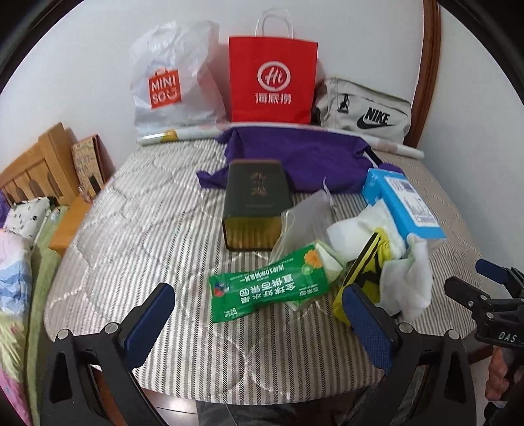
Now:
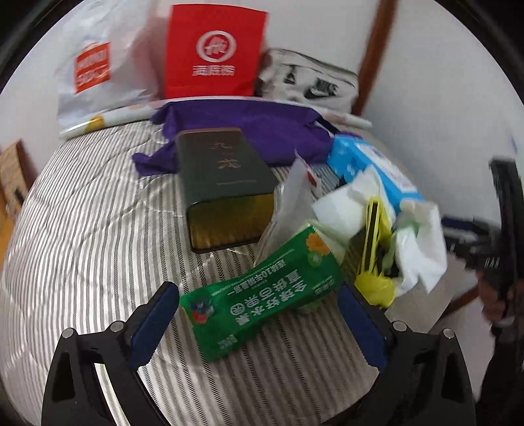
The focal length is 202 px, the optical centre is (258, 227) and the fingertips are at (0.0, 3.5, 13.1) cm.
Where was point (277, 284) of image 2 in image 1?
[275, 281]
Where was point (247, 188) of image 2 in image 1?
[266, 211]
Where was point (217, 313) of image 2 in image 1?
[230, 292]
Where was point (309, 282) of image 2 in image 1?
[298, 285]
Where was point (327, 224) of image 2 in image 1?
[334, 245]
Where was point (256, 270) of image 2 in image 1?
[263, 268]
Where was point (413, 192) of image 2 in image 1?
[432, 226]
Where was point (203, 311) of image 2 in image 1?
[222, 289]
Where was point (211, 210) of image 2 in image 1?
[240, 223]
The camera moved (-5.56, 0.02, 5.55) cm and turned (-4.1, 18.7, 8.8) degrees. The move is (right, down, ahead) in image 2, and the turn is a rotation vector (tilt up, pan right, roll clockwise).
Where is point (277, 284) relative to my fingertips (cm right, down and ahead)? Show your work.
Same point in image 1: (275, 281)
Lens distortion: small
With the camera's turn undone = (275, 281) rotated by (4.1, -18.7, -8.8) degrees = (216, 269)
Disparity in x = 216 - 277 = -61 px
Pixels from centre = 216 - 258 = -42 px
Depth = (focal length · move right - pixels from centre · move ahead) / disparity = (202 · (-5.56) - (-42) · 5.55) / (-61) = (-1123.12 - (-233.1)) / (-61) = -890.02 / (-61) = 14.6 cm
Right of the camera = (x - centre x) · depth / focal length = (277 - 258) · 14.6 / 202 = 1.4 cm
Down from the camera = (y - centre y) · depth / focal length = (284 - 227) · 14.6 / 202 = 4.1 cm
From the fingertips = (right, down, depth) - fingertips = (1.4, 4.1, 14.6) - (0.0, 3.5, 13.1) = (1.4, 0.6, 1.5) cm
Between the fingers? maybe
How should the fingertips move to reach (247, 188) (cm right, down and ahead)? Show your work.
Same point in image 1: (266, 211)
Lens distortion: small
With the camera's turn undone = (266, 211) rotated by (4.1, -18.7, -8.8) degrees = (195, 199)
Disparity in x = 195 - 247 = -52 px
Pixels from centre = 195 - 258 = -63 px
Depth = (focal length · move right - pixels from centre · move ahead) / disparity = (202 · (-5.56) - (-63) · 5.55) / (-52) = (-1123.12 - (-349.65)) / (-52) = -773.47 / (-52) = 14.9 cm
Right of the camera = (x - centre x) · depth / focal length = (247 - 258) · 14.9 / 202 = -0.8 cm
Down from the camera = (y - centre y) · depth / focal length = (188 - 227) · 14.9 / 202 = -2.9 cm
From the fingertips = (right, down, depth) - fingertips = (-0.8, -2.9, 14.9) - (0.0, 3.5, 13.1) = (-0.8, -6.4, 1.8) cm
Between the fingers? no
